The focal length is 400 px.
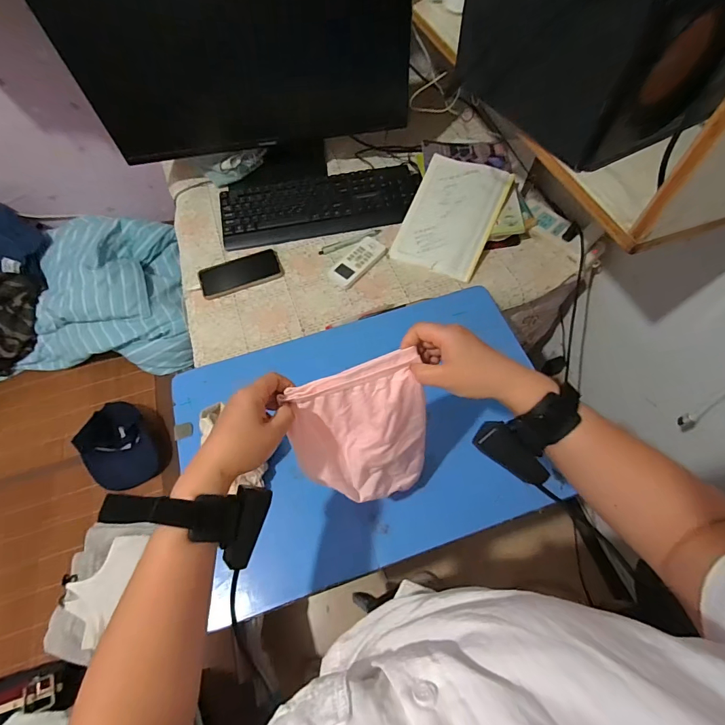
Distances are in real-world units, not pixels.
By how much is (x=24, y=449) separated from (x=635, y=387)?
1479 millimetres

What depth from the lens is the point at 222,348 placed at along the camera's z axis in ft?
2.43

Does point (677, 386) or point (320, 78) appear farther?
point (320, 78)

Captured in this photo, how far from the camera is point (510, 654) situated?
19.3 centimetres

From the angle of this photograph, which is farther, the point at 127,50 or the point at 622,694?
the point at 127,50

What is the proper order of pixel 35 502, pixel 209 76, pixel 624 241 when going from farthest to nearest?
pixel 35 502 > pixel 209 76 > pixel 624 241

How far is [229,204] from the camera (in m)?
0.88

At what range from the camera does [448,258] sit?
0.80 metres

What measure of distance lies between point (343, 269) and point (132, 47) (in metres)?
0.56

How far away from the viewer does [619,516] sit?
33.3 cm

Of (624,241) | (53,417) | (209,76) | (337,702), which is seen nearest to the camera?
(337,702)

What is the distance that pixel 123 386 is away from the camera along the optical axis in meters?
1.09

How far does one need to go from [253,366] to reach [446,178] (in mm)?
569

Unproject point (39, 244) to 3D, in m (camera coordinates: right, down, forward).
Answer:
(-0.902, -0.329, 1.106)

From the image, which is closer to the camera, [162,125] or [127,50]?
[127,50]

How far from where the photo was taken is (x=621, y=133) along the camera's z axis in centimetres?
43.3

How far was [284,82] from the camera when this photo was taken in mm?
843

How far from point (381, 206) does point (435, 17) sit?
12.86 inches

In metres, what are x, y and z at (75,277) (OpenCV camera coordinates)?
(-0.752, -0.224, 1.038)

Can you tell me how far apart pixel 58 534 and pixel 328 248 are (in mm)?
908

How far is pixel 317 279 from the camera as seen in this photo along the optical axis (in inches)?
31.96

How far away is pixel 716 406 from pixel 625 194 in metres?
0.47

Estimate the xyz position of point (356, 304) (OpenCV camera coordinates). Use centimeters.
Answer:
(-1.3, -11.5, 78.3)
